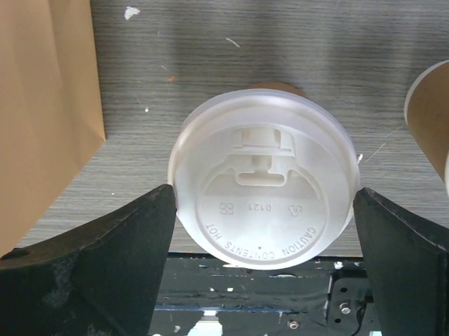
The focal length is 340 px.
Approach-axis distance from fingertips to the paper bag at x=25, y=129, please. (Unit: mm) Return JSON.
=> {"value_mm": 22}
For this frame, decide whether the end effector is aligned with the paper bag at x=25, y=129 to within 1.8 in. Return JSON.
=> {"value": false}
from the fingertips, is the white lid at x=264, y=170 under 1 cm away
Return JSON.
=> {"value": false}
